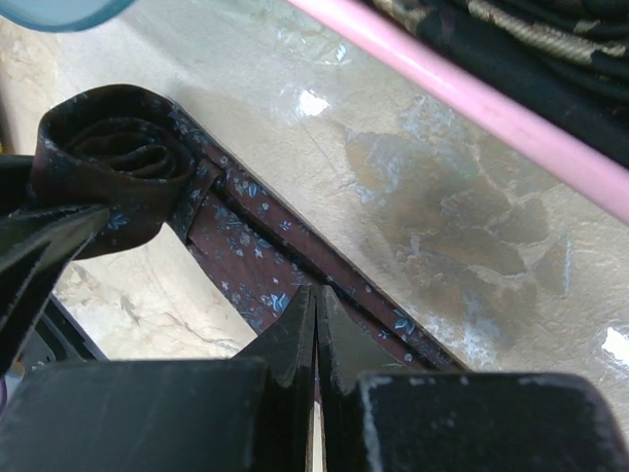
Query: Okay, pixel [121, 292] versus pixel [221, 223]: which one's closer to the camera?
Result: pixel [221, 223]
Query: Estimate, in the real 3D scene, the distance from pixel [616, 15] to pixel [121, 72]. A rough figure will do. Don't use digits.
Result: twenty-three centimetres
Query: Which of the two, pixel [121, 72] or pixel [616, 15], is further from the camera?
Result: pixel [121, 72]
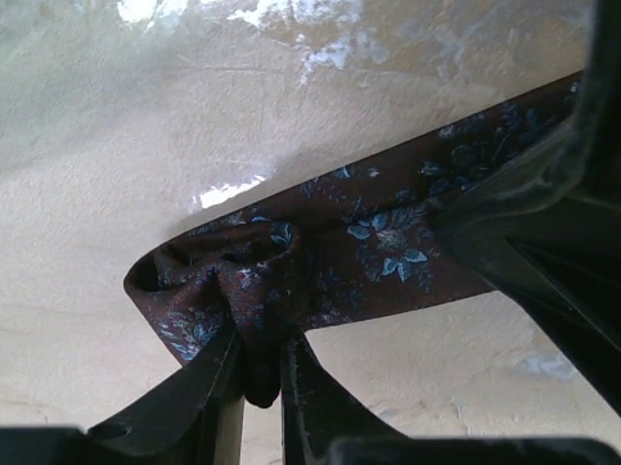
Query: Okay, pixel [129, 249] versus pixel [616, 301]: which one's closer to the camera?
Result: pixel [616, 301]
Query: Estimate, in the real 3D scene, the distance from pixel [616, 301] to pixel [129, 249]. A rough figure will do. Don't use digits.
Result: fifteen centimetres
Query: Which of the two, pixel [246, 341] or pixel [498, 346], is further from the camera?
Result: pixel [498, 346]
